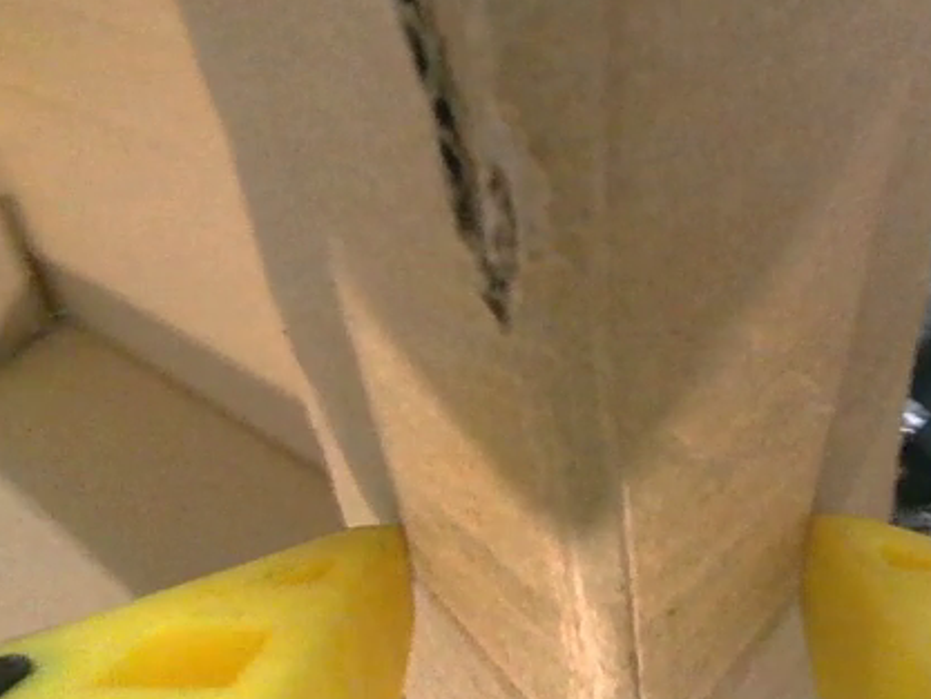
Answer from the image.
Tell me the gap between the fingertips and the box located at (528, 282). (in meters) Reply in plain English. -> The box located at (528, 282) sits 0.052 m from the gripper's fingertips.
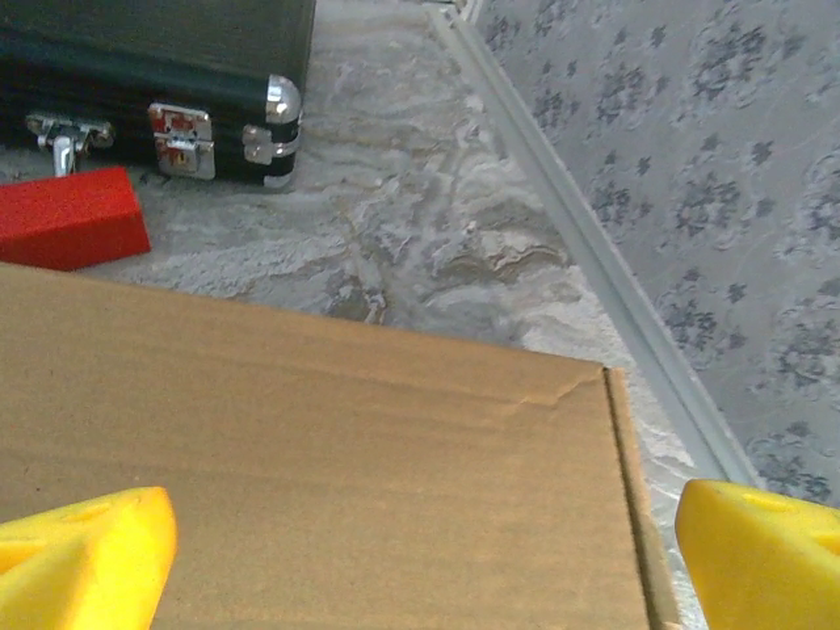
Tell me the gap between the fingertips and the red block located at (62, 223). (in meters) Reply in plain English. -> The red block located at (62, 223) sits 0.206 m from the gripper's fingertips.
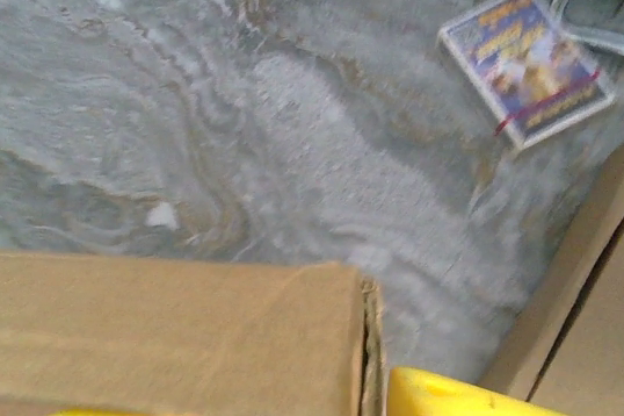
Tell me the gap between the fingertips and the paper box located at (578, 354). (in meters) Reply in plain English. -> The paper box located at (578, 354) sits 0.158 m from the gripper's fingertips.
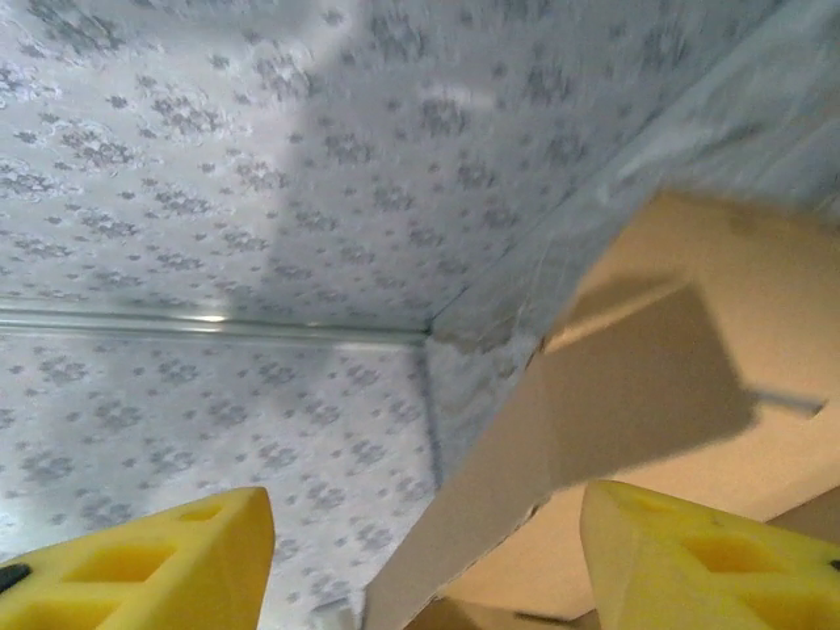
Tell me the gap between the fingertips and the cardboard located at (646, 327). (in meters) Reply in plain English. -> The cardboard located at (646, 327) sits 0.074 m from the gripper's fingertips.
